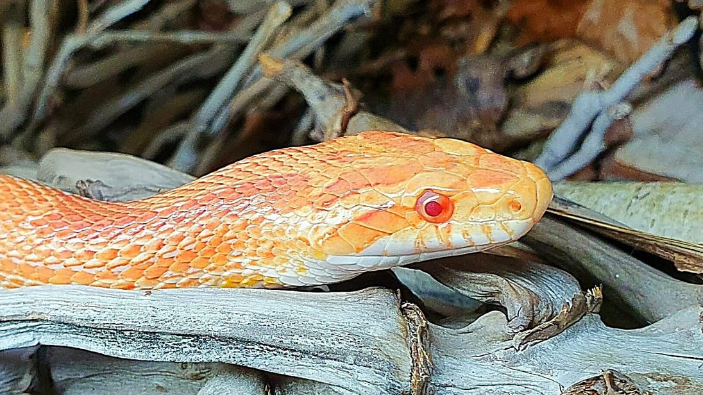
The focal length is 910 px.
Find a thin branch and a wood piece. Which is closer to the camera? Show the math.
Thin branch: pixel (601, 104), depth: about 18.8 cm
Wood piece: pixel (159, 329), depth: about 12.1 cm
Compare the depths: 12.1 < 18.8
Closer: wood piece
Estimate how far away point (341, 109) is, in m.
0.18
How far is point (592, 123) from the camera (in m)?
0.20
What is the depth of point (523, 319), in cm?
11.9
